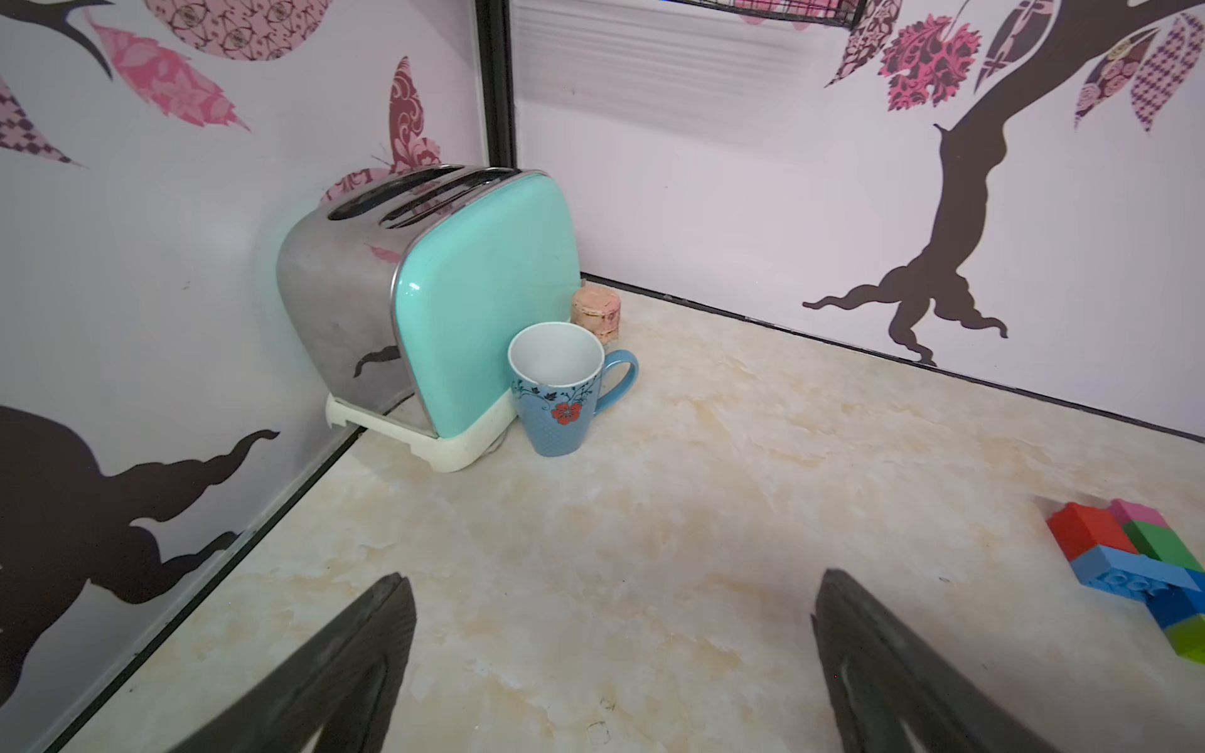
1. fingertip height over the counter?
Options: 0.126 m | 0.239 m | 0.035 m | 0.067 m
0.239 m
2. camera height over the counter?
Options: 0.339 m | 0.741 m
0.339 m
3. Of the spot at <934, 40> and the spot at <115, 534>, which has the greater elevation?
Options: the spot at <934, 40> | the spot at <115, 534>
the spot at <934, 40>
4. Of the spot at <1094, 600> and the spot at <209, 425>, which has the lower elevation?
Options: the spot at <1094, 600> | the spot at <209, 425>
the spot at <1094, 600>
